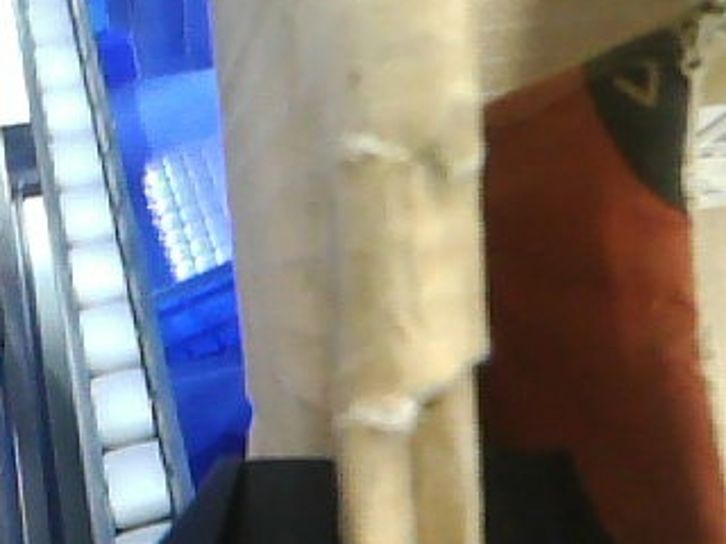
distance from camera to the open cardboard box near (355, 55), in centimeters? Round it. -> Its depth is about 8 cm.
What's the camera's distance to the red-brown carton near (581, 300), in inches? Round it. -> The camera is 5 in from the red-brown carton near (581, 300).
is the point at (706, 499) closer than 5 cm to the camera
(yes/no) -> no
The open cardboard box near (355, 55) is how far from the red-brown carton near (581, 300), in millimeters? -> Approximately 53 mm.
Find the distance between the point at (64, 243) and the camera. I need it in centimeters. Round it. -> Depth: 53 cm.
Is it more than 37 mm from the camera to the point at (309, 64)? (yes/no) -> yes
